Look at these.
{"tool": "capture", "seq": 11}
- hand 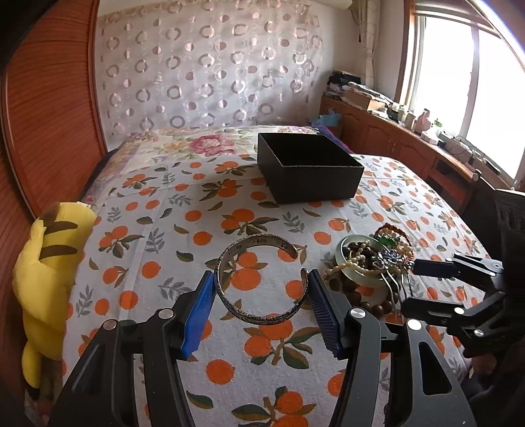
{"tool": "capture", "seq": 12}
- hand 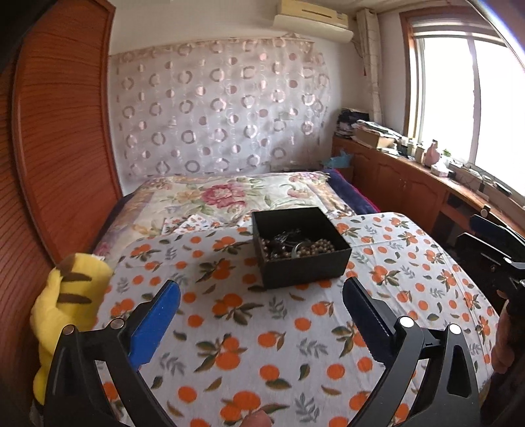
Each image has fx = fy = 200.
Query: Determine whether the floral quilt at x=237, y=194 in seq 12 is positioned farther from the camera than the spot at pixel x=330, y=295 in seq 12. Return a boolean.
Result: true
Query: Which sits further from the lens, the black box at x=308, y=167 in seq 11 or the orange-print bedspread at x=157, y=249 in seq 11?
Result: the black box
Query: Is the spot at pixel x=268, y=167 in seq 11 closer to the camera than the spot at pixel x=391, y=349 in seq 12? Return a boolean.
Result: false
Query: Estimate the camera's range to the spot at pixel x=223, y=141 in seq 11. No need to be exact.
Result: approx. 43 inches
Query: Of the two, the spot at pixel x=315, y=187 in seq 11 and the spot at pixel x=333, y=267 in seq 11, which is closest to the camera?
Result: the spot at pixel x=333, y=267 in seq 11
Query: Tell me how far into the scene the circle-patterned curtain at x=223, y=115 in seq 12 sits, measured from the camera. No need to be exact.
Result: approx. 71 inches
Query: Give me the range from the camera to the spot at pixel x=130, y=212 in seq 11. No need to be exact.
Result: approx. 9 inches
